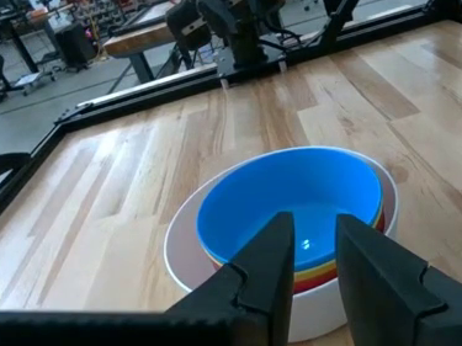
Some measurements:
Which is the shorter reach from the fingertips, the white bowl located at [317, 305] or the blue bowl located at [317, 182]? the white bowl
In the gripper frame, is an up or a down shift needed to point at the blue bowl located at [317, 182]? down
